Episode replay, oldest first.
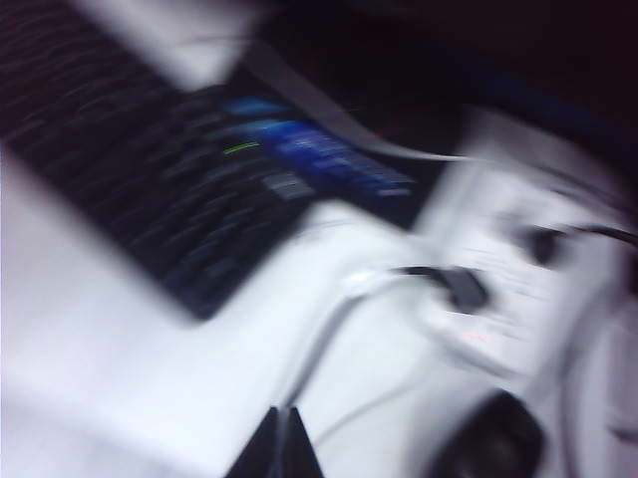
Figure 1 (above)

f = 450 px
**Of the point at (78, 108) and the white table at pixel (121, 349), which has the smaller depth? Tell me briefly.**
Looks like the white table at pixel (121, 349).

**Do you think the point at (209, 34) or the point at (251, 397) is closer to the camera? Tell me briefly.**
The point at (251, 397), I think.

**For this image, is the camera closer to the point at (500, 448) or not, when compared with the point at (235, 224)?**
yes

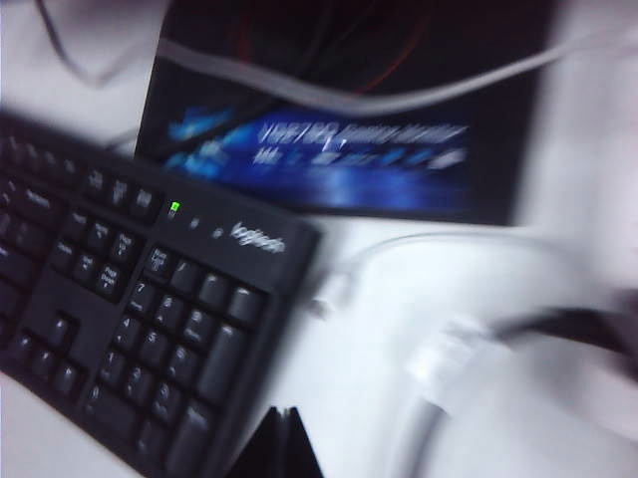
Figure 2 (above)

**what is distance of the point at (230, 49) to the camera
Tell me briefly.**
That's 11.4 inches.

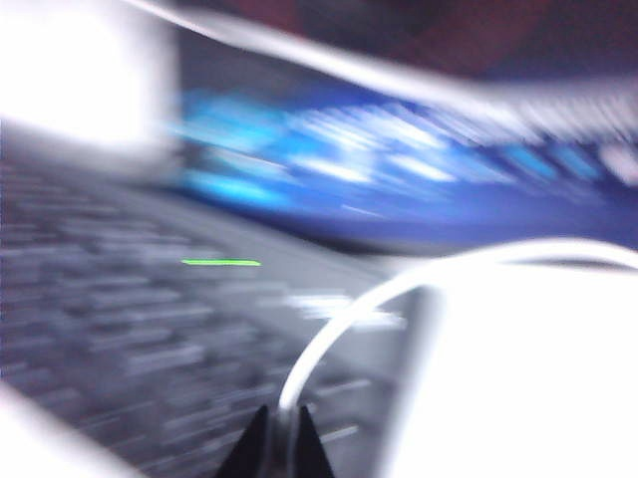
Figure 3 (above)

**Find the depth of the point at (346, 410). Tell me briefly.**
6.7 inches from the camera.

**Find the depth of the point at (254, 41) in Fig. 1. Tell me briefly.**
Roughly 18.9 inches.

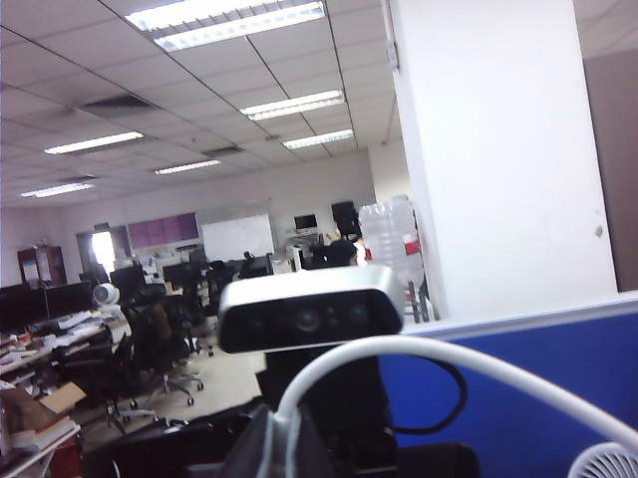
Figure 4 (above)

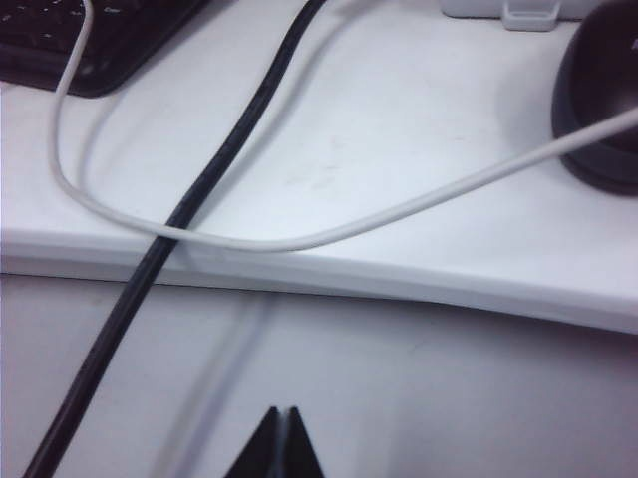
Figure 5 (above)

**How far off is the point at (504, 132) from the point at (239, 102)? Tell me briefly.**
It comes to 4.4 inches.

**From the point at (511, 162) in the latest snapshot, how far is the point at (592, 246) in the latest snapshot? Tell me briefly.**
About 1.5 inches, straight-line.

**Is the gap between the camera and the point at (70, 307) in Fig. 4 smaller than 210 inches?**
yes

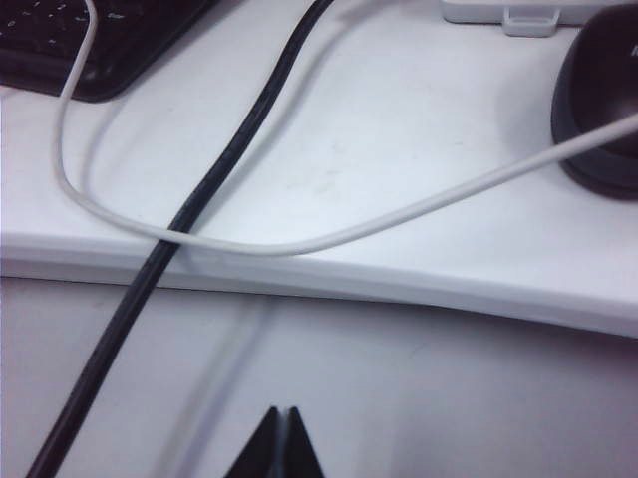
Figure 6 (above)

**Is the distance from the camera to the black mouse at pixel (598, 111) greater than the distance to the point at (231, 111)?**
no

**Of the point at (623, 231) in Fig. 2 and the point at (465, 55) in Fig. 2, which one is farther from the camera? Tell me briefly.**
The point at (465, 55) in Fig. 2 is the more distant one.

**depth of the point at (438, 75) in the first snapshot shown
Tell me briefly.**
Around 19.2 inches.

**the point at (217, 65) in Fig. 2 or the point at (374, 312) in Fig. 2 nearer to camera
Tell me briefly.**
It's the point at (374, 312) in Fig. 2.

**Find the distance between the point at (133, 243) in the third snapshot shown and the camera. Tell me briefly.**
That's 7.9 inches.

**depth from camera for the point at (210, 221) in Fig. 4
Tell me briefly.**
The point at (210, 221) in Fig. 4 sits about 217.9 inches away.

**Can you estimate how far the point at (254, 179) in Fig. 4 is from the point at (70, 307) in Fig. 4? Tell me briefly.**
Best guess: 108.6 inches.

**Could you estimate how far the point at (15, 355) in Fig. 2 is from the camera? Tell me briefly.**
It's about 10.2 inches away.

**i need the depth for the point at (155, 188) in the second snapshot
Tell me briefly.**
I'd say 9.8 inches.

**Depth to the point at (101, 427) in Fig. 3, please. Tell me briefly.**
Roughly 8.8 inches from the viewpoint.

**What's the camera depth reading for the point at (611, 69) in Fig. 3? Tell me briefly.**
About 5.8 inches from the camera.

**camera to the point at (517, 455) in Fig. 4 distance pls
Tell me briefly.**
Approximately 24.2 inches.

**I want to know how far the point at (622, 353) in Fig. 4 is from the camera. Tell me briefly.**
Looks like 23.5 inches.

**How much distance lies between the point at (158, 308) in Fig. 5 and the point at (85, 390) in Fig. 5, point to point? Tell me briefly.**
Straight line: 2.3 inches.

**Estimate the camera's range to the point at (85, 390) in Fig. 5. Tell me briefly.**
I'd say 4.7 inches.

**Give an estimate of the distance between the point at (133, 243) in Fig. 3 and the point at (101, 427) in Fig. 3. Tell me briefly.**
Roughly 3.8 inches in a straight line.

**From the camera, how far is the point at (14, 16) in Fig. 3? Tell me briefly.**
About 10.9 inches from the camera.

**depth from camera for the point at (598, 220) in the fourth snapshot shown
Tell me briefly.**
59.5 inches.

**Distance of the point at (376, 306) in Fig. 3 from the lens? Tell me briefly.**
The point at (376, 306) in Fig. 3 sits about 6.4 inches away.

